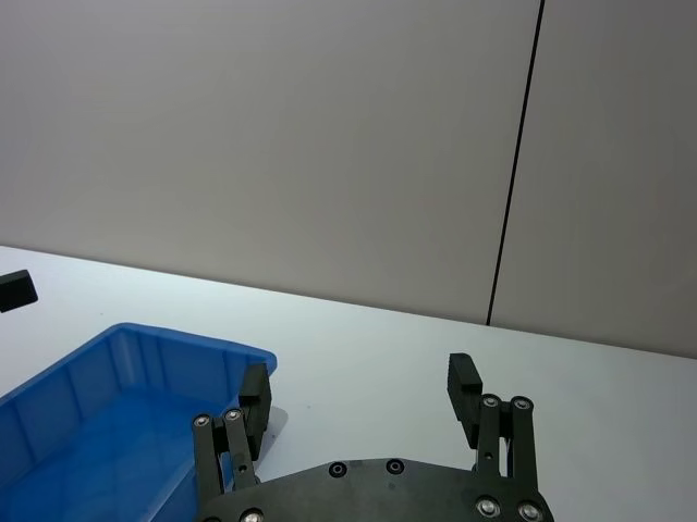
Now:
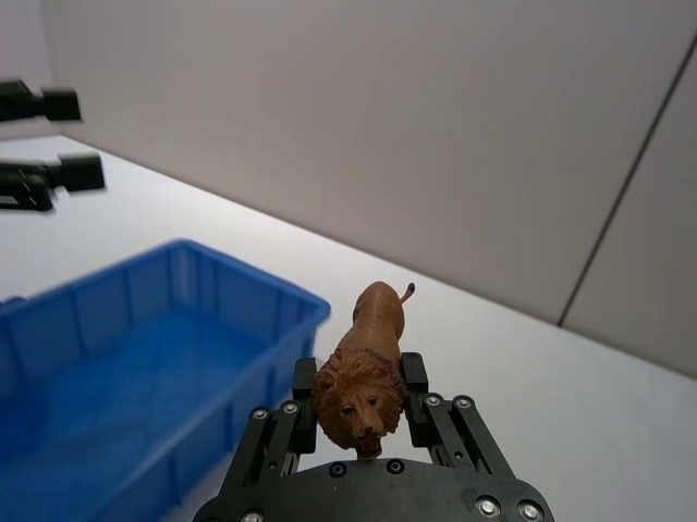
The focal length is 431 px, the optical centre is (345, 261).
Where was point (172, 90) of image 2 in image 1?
[82, 179]
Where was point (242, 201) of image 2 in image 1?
[173, 272]
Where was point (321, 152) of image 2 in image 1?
[241, 212]
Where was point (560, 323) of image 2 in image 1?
[488, 322]
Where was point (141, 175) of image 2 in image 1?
[63, 266]
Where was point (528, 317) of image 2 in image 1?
[459, 323]
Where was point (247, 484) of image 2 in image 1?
on the gripper
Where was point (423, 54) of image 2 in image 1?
[314, 112]
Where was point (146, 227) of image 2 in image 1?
[79, 318]
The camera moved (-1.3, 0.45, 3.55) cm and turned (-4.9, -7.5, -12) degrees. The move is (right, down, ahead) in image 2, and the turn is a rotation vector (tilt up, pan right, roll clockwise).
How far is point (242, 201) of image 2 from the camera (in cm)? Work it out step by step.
Same point in image 1: (173, 272)
Lens distortion: small
With the camera's turn undone = (173, 272) rotated by (4.9, 7.5, 12) degrees = (240, 207)
Disparity in y = 207 − 201 = 6 px, too small to triangulate
Estimated depth ≈ 68.7 cm
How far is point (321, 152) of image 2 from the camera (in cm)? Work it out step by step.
Same point in image 1: (241, 212)
Lens distortion: small
With the camera's turn undone = (241, 212) rotated by (4.9, 7.5, 12) degrees = (314, 161)
Disparity in y = 161 − 152 = 9 px, too small to triangulate
Estimated depth ≈ 58.9 cm
